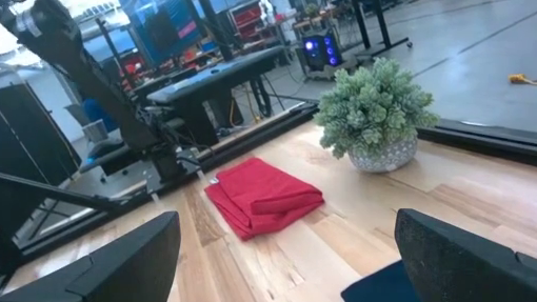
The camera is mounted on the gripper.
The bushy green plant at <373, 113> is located 32.8 cm from the end effector's fingertips.
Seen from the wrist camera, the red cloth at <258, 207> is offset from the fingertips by 0.7 cm to the left.
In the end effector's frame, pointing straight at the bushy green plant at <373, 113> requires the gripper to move down.
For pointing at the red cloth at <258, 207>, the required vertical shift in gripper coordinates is down.
